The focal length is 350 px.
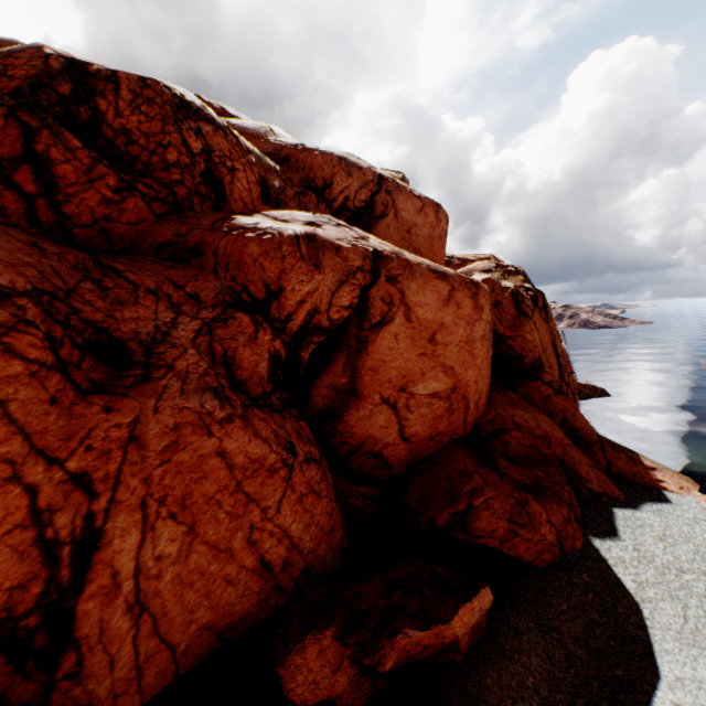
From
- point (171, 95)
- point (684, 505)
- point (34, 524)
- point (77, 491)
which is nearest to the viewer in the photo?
point (34, 524)

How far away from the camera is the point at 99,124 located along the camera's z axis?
14266mm

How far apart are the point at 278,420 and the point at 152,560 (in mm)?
5354

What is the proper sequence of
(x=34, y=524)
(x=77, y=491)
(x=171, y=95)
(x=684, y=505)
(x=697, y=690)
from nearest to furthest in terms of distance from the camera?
(x=34, y=524), (x=77, y=491), (x=697, y=690), (x=171, y=95), (x=684, y=505)

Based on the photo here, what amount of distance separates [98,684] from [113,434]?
5519 millimetres

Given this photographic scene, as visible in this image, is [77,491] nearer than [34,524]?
No

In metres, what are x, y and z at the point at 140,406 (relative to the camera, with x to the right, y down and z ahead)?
(-5.66, 1.43, 9.41)

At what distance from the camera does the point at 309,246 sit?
593 inches

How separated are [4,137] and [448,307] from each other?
18662 millimetres

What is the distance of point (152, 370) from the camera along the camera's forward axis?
33.8ft

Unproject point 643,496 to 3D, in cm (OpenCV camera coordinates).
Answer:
(1563, 774, 1898)

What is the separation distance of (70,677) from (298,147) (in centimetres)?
2955

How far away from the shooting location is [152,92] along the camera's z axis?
49.2 feet

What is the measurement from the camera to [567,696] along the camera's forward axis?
31.2ft

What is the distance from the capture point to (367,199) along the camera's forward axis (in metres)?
28.0

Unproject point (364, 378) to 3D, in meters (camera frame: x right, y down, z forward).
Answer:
(0.54, 1.21, 16.52)

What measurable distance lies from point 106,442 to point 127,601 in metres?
3.83

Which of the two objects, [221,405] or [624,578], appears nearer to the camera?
[221,405]

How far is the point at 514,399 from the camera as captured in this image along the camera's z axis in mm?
21266

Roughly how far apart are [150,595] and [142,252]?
1177 cm

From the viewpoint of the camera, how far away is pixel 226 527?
402 inches

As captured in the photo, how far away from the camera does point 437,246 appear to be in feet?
105

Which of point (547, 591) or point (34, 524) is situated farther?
point (547, 591)
